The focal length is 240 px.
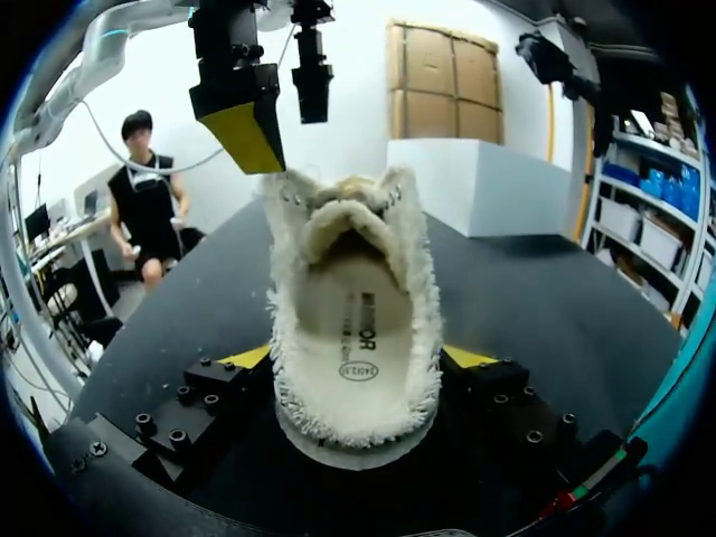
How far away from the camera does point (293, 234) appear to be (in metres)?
0.125

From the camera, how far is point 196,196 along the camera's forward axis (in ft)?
4.405

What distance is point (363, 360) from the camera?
0.105 metres

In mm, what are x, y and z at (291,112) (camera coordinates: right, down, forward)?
(-414, -936, 1199)

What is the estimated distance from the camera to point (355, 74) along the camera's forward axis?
112.5cm

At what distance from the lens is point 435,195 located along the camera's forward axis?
39.3 centimetres

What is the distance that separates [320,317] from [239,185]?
156.0cm

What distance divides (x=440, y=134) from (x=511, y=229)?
1.174 m

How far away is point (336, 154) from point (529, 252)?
1321mm

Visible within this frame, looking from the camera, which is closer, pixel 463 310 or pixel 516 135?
pixel 463 310

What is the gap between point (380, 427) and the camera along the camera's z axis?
0.069 meters

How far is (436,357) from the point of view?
0.091m

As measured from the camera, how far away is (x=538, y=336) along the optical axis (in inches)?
5.41

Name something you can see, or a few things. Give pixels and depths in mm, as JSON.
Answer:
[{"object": "pale insole", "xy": [356, 337], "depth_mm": 117}]

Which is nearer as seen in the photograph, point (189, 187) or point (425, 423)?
point (425, 423)

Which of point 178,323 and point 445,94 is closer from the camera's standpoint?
point 178,323

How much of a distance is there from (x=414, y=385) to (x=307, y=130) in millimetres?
1507

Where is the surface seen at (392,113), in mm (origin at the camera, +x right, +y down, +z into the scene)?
(198, -906, 1206)
